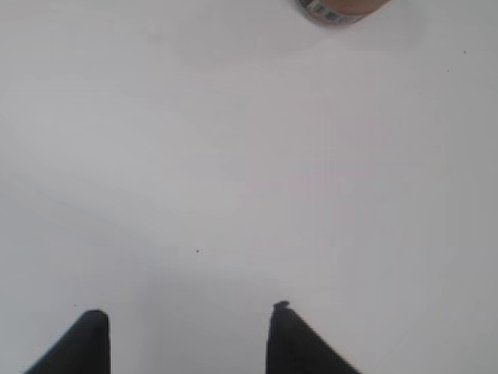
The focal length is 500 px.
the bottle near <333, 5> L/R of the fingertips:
Right.
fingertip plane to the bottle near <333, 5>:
19.6 centimeters.
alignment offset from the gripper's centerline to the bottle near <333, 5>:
Right 8.0 centimeters, up 8.0 centimeters.
